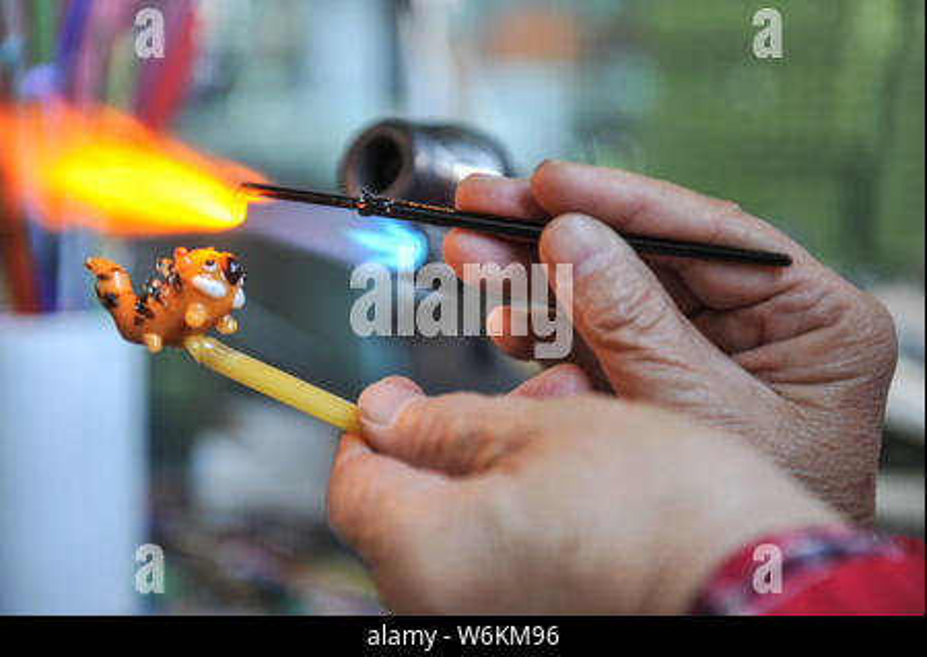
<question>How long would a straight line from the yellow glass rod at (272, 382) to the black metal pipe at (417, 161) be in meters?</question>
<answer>around 0.096 m</answer>
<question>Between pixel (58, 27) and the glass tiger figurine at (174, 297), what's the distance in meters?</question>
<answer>around 0.221 m</answer>
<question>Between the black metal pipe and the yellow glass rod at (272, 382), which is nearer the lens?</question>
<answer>the yellow glass rod</answer>
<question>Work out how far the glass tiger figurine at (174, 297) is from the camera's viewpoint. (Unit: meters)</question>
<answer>around 0.340 m</answer>
